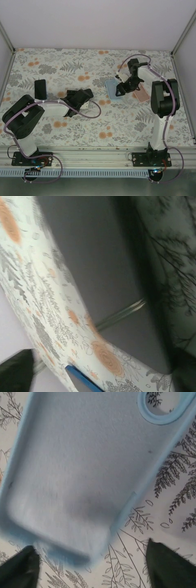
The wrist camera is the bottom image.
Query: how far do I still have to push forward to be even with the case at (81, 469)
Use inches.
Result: 1.6 inches
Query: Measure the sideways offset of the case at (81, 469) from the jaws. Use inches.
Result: 0.4 inches to the left
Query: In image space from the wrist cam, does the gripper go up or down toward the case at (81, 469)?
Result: up
